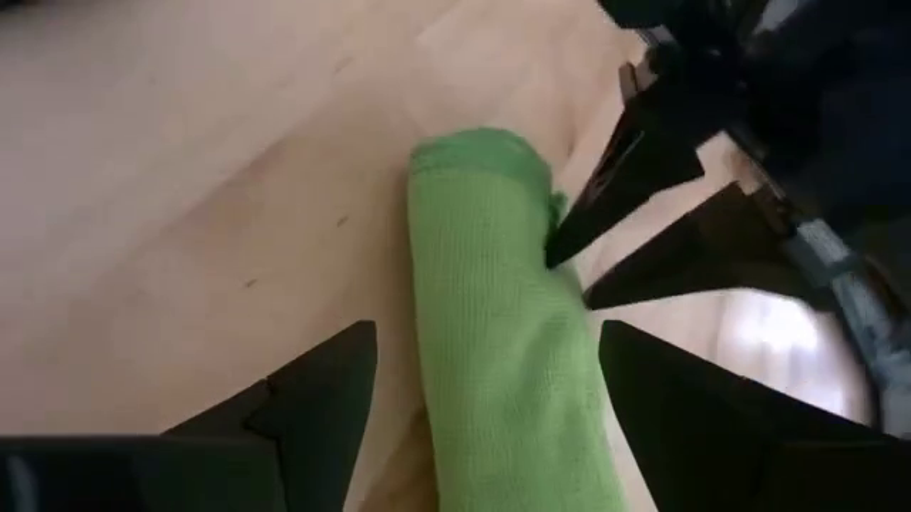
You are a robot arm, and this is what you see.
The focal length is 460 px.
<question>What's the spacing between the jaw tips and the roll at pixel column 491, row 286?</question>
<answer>Estimated at 0.044 m.</answer>
